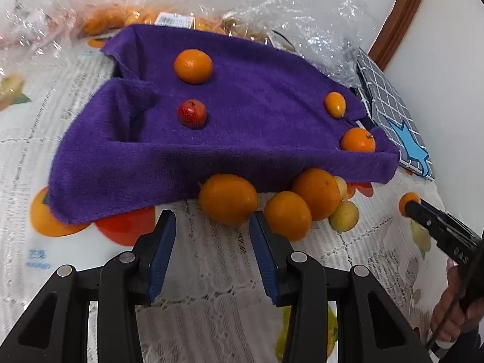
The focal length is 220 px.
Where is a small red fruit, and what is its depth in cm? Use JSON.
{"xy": [191, 113], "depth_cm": 16.3}
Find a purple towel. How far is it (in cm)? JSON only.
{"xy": [127, 155], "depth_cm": 10.6}
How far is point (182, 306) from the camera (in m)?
0.097
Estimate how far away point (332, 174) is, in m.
0.173
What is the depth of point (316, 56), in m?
0.313
